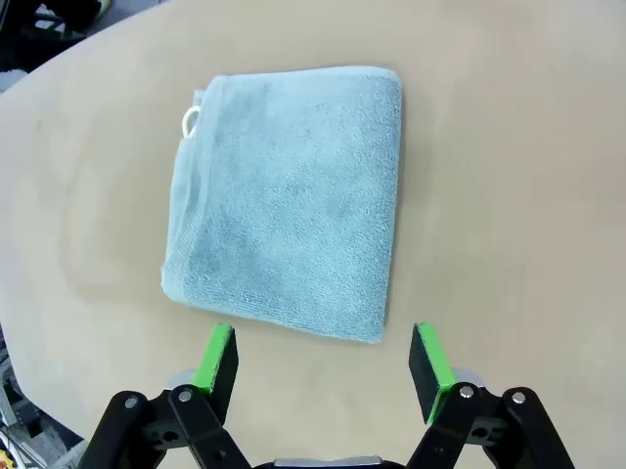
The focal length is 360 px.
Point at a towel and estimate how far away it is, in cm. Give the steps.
Location: (290, 200)
Edge pixels: (270, 322), (298, 72)
Span in pixels = √((298 − 270)² + (322 − 72)²) = 252 px
Real span ≈ 20.2 cm
Depth = focal length × real span ÷ span in pixels = 360 × 20.2 ÷ 252 = 28.9 cm
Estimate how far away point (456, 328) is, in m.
0.245
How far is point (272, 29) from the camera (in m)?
0.254
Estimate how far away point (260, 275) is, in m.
0.285
